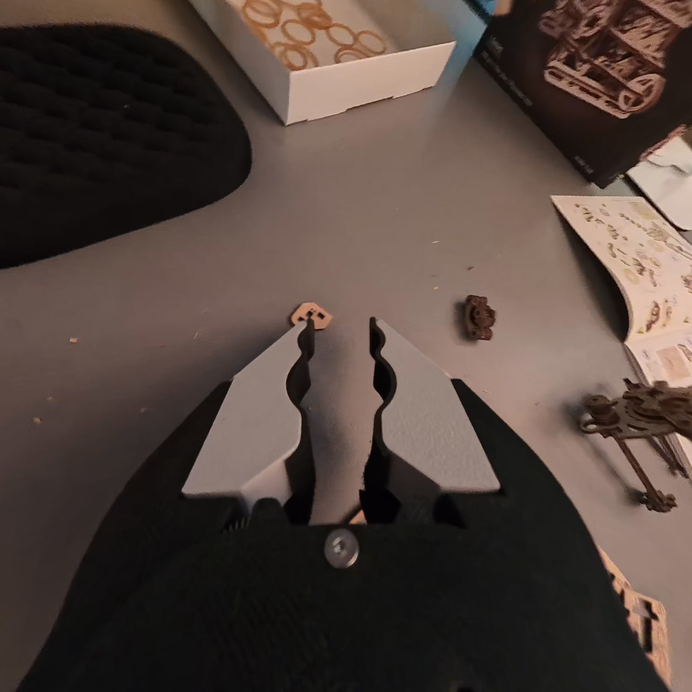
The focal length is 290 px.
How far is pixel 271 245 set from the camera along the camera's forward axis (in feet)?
0.592

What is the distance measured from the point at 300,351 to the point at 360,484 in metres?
0.087

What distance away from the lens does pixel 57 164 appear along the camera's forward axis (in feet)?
0.464

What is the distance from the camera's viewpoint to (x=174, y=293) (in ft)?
0.512

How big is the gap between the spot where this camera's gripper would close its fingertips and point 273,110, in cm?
17.9

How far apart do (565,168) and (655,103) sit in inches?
2.65

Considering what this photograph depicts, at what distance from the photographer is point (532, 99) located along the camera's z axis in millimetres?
294

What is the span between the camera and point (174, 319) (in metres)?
0.152

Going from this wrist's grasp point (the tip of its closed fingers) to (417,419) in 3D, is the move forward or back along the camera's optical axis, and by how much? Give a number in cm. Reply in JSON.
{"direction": "back", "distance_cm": 7.3}

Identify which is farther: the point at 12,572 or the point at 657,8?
the point at 657,8

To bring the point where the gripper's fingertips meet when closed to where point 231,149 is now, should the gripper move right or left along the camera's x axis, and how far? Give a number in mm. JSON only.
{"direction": "left", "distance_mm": 68}

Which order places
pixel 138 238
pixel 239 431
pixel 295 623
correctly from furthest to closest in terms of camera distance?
pixel 138 238, pixel 239 431, pixel 295 623

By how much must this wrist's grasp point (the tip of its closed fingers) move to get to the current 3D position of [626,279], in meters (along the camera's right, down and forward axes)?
(0.230, -0.041, 0.084)

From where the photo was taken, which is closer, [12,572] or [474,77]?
[12,572]

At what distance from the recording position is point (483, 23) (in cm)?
33.9

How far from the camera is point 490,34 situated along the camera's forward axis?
291 millimetres

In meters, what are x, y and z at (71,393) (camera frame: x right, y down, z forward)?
(-0.124, 0.021, 0.131)

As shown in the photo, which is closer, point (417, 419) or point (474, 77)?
point (417, 419)

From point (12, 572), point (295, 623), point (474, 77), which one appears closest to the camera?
point (295, 623)

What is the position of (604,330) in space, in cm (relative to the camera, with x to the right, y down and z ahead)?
(21.2, -1.3, 23.8)

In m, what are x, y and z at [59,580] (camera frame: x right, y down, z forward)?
(-0.110, 0.090, 0.112)

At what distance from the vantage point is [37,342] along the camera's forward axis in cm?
13.3

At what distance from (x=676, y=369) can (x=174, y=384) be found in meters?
0.372

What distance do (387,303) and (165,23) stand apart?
260 mm

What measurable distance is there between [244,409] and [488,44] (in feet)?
1.401

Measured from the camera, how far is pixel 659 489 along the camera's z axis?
20.2 cm

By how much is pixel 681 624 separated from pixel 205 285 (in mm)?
346
